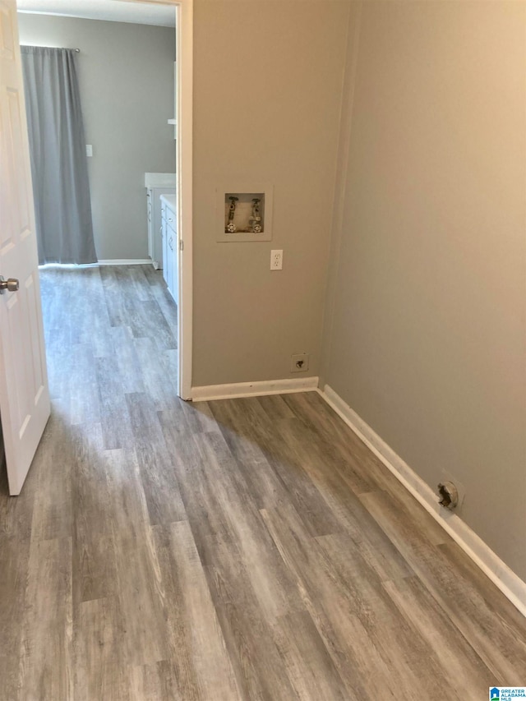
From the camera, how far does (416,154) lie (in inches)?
95.3

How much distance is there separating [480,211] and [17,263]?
190 cm

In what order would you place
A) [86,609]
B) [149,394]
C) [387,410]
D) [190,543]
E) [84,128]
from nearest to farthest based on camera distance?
[86,609] < [190,543] < [387,410] < [149,394] < [84,128]

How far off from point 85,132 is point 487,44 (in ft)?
15.9

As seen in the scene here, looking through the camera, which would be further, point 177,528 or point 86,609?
point 177,528

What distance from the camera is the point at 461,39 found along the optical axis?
2086 millimetres

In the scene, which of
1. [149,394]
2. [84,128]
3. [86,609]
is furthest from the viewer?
[84,128]

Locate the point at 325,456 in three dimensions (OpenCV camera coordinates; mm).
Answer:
(320, 540, 2852)

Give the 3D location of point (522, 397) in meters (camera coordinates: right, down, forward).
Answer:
(0.88, 0.16, 1.90)

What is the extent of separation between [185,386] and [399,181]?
1660 millimetres

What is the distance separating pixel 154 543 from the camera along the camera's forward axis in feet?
7.18

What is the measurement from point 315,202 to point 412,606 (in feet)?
7.03

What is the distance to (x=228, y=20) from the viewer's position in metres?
2.75

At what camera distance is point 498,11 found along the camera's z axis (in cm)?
189

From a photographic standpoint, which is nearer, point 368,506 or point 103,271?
point 368,506

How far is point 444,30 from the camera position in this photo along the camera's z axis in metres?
2.18

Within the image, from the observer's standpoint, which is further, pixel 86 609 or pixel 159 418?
pixel 159 418

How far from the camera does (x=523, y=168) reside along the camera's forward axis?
1822 millimetres

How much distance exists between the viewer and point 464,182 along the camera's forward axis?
2115 millimetres

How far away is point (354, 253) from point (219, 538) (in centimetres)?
165

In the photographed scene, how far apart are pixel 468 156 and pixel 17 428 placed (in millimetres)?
2111

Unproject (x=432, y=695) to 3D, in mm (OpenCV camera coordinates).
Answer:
(496, 1008, 1636)

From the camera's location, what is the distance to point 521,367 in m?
1.90
